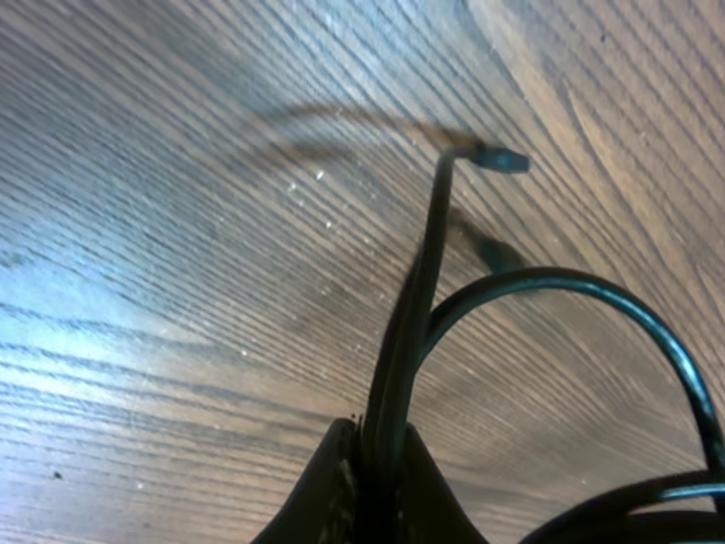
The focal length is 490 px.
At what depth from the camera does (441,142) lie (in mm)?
181

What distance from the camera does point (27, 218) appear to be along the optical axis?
0.157 meters

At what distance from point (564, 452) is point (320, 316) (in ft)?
0.652

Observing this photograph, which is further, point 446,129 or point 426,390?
point 426,390

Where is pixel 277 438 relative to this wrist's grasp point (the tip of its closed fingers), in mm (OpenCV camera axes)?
(-42, 44, 135)

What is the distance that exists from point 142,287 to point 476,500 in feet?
0.776

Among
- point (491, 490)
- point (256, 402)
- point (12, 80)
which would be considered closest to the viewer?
point (12, 80)

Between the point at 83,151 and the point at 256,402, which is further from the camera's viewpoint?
the point at 256,402

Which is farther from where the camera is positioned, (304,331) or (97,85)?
(304,331)

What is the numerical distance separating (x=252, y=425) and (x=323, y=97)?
0.145 metres

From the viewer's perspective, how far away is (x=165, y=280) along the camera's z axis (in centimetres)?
17.9

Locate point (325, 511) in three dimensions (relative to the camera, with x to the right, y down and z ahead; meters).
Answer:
(-0.005, 0.030, 0.061)

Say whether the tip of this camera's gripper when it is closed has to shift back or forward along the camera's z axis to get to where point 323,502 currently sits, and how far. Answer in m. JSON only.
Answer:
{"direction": "back", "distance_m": 0.032}

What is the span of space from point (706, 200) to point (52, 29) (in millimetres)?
271

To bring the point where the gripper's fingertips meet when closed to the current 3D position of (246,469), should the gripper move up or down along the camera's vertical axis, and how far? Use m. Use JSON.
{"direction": "down", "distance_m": 0.060}

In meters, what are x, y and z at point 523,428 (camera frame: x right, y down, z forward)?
(0.093, 0.090, 0.278)

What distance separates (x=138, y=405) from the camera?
7.93 inches

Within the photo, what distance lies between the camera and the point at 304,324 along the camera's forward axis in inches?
8.02

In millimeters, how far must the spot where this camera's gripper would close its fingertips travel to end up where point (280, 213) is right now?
104

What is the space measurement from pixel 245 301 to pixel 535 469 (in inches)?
8.65

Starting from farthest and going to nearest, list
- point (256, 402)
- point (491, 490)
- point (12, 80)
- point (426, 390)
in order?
point (491, 490)
point (426, 390)
point (256, 402)
point (12, 80)

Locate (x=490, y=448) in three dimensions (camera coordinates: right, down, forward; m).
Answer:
(0.074, 0.101, 0.279)

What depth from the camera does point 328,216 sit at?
184mm

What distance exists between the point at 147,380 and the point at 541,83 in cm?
19.0

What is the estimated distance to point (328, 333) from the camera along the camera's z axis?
20.9 centimetres

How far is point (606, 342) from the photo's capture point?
26.1 cm

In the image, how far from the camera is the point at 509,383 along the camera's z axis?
25.6cm
